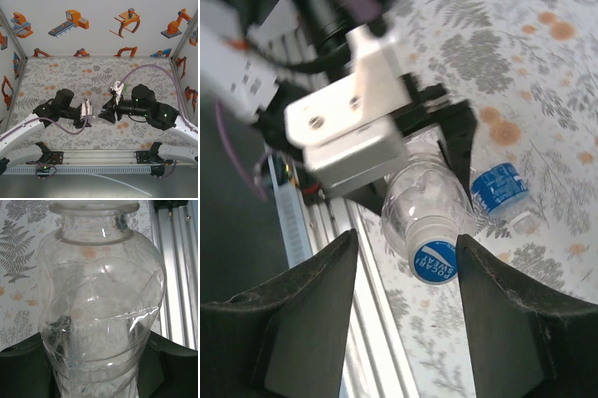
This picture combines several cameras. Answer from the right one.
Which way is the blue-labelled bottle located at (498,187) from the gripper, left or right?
Right
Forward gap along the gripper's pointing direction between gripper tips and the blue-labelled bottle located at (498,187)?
0.195 metres
